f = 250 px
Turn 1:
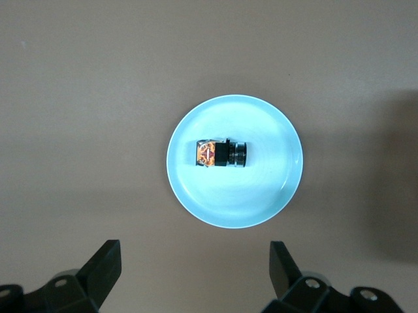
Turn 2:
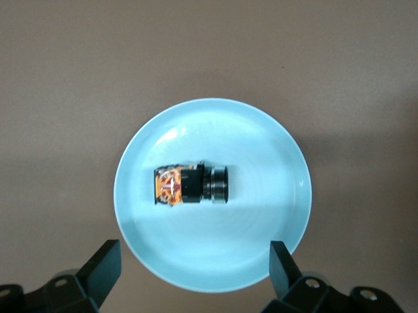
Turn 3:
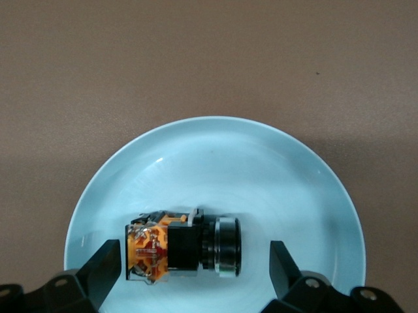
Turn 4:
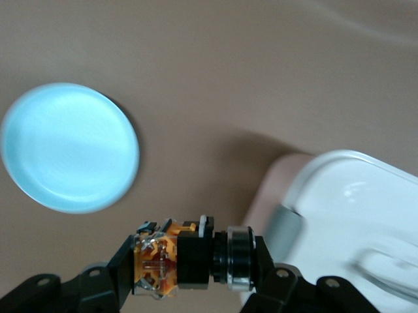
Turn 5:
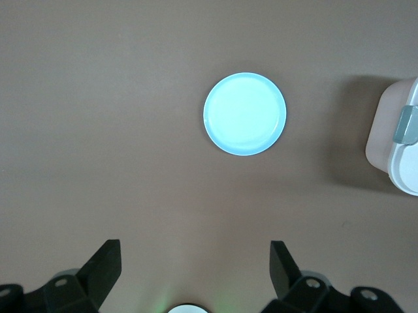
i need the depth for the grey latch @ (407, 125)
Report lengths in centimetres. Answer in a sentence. The camera is separated from the grey latch @ (407, 125) by 42.3 centimetres.
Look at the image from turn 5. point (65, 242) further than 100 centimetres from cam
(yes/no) no
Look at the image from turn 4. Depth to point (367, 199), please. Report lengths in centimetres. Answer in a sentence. Point (367, 199) appears at a camera distance of 27.4 centimetres.
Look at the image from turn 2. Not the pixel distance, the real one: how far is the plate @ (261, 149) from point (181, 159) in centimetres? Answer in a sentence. A string stretched from the plate @ (261, 149) to point (181, 159) would measure 7.9 centimetres.
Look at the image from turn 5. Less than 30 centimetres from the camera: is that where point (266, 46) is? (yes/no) no
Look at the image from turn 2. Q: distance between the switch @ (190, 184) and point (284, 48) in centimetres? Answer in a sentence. The direct distance between the switch @ (190, 184) and point (284, 48) works out to 16.0 centimetres.
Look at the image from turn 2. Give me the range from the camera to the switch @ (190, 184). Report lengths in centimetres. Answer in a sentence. The distance between the lens and the switch @ (190, 184) is 22.7 centimetres.
